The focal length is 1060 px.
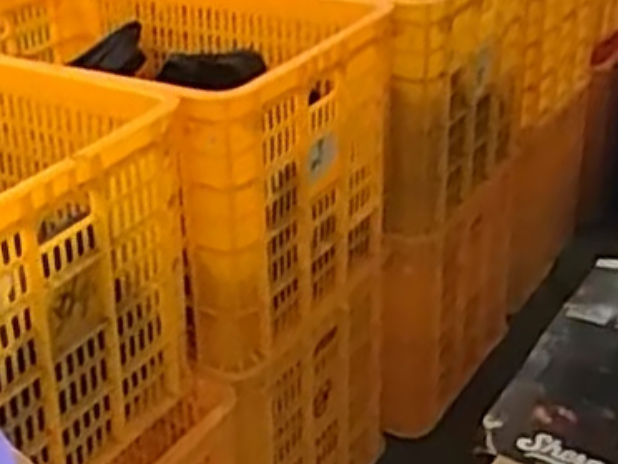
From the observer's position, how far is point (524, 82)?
2082 mm

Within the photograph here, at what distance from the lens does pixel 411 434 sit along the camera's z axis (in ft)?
6.271

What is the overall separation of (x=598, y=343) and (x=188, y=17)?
813 millimetres

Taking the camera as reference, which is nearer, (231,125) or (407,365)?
(231,125)

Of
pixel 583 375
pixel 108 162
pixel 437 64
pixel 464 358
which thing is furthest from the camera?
pixel 464 358

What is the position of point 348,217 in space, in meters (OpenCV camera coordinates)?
(0.055, -0.022, 1.539)

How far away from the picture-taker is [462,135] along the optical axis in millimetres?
1787

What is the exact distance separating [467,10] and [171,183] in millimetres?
668

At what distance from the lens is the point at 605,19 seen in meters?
2.609

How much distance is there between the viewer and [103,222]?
1106 millimetres

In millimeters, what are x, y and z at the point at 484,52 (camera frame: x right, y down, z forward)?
(285, -295, 1766)

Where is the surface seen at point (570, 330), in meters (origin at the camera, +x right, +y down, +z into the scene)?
(0.333, 0.124, 1.414)

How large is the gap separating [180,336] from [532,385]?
1.395ft

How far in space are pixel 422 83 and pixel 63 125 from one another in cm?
56.0

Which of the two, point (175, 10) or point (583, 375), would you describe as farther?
point (175, 10)

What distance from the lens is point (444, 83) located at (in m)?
1.613

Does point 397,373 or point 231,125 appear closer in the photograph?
point 231,125

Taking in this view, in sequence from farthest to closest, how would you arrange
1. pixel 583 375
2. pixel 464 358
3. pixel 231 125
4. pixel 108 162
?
pixel 464 358 > pixel 583 375 > pixel 231 125 > pixel 108 162

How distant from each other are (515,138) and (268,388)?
0.879 metres

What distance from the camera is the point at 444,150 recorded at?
170.0 centimetres

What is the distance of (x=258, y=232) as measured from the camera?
4.319 ft

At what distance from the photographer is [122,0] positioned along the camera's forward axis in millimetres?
1786

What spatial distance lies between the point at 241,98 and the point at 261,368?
1.275 feet
